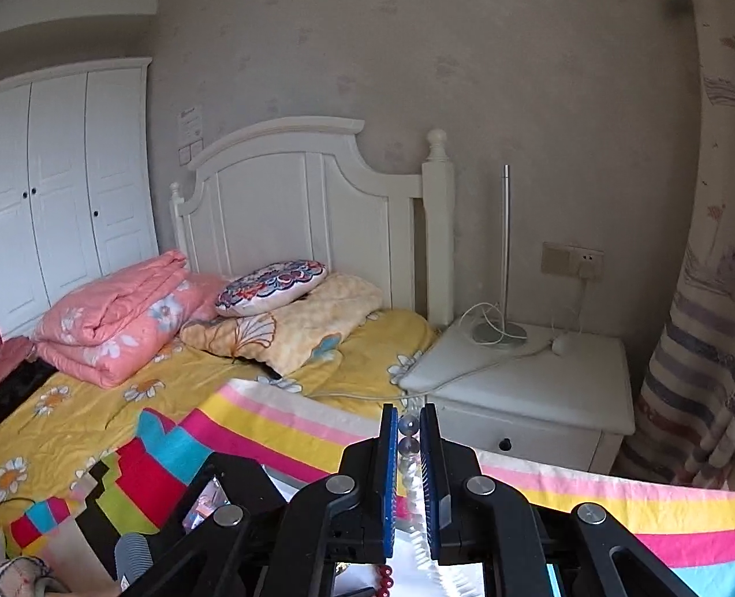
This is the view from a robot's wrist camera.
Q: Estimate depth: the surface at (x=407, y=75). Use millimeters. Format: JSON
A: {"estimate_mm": 911}
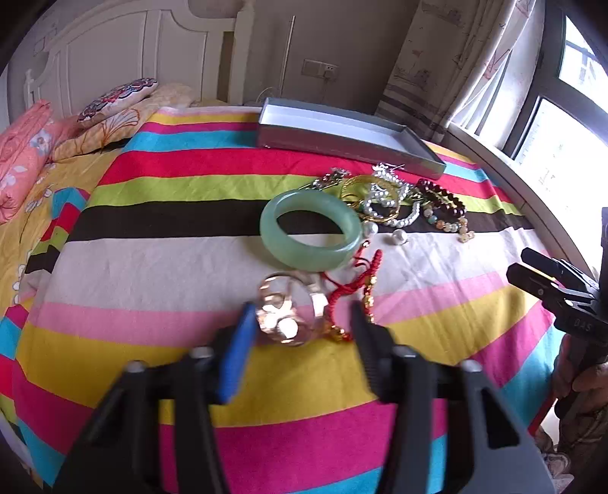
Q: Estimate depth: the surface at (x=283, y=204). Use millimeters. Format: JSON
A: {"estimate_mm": 182}
